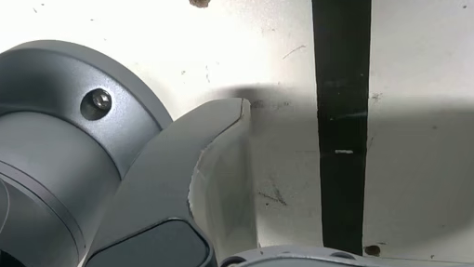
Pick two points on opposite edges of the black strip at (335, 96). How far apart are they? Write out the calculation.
True span ≈ 1.9 cm
Opposite edges: (317, 96), (368, 98)
Span in the image = √((368 − 317)² + (98 − 96)²) = 51 px
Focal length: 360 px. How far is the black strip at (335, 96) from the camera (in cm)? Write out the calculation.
Distance = focal length × true span / span in the image = 360 × 1.9 / 51 = 13.4 cm
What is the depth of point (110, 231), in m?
0.074
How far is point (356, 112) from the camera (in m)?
0.147
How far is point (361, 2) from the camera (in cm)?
12.4
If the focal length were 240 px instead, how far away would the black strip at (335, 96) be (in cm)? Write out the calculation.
Distance = focal length × true span / span in the image = 240 × 1.9 / 51 = 8.9 cm
